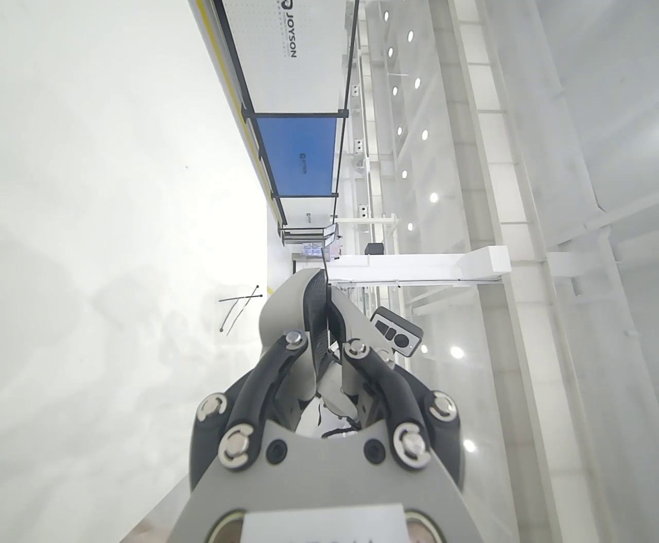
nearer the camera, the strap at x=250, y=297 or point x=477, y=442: The strap at x=250, y=297
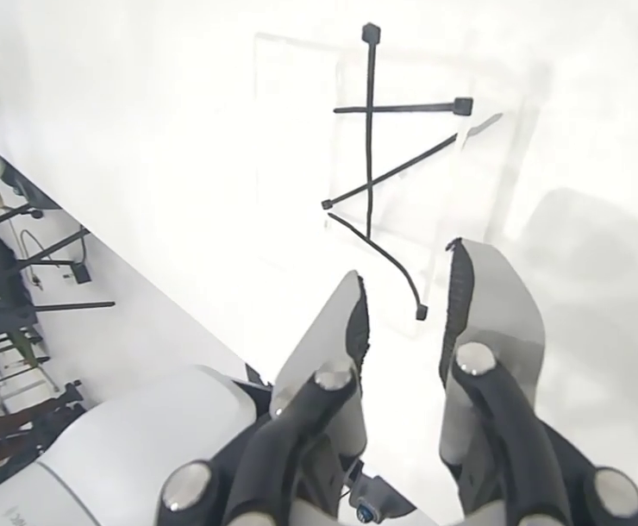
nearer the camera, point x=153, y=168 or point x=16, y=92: Point x=153, y=168
